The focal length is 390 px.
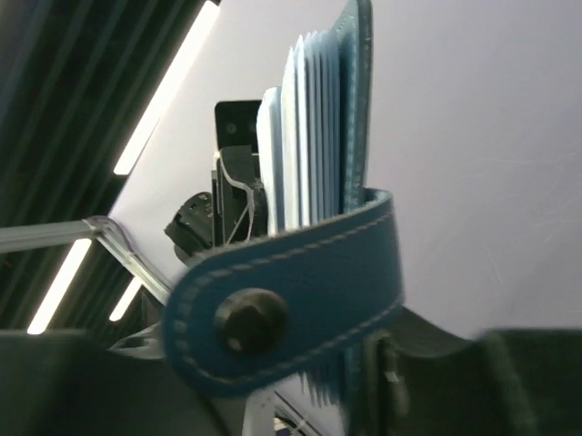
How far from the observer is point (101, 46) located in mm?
2051

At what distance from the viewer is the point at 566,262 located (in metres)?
0.550

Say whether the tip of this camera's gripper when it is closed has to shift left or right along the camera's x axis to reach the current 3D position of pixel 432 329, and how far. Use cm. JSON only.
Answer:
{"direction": "right", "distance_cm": 2.8}

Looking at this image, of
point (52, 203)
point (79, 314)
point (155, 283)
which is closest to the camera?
point (155, 283)

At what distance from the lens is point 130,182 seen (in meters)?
0.835

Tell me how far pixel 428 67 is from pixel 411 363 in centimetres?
62.5

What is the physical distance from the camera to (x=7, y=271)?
8.581 feet

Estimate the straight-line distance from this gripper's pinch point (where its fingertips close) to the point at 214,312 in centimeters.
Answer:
8.6

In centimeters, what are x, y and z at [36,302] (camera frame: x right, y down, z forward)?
(-177.9, 59.0, 279.2)

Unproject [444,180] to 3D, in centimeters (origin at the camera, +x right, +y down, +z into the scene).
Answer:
(23.8, -5.9, 60.2)

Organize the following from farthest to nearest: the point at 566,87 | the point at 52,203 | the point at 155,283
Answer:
the point at 52,203 > the point at 155,283 > the point at 566,87

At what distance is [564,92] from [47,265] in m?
3.083

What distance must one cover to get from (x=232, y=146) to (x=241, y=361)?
227 millimetres

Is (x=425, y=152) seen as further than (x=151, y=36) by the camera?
No

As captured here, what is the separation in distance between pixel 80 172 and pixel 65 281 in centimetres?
96.0

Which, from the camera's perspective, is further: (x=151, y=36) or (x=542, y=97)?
(x=151, y=36)

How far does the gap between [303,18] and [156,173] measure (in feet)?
1.339

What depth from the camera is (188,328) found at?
0.205 feet

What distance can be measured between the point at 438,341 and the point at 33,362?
0.063 metres

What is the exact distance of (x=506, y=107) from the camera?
0.558 meters

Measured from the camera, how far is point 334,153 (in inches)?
3.80

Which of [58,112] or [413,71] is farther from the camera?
[58,112]

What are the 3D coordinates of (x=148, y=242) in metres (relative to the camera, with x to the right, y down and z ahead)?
(-0.297, 0.053, 0.834)

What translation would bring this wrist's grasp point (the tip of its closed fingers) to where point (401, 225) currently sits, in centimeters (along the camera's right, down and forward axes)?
(17.7, -0.7, 48.4)

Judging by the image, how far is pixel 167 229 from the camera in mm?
348

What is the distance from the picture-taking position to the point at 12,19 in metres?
1.724

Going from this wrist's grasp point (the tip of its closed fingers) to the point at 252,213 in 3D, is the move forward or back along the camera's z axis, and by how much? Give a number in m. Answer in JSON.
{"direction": "forward", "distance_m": 0.039}
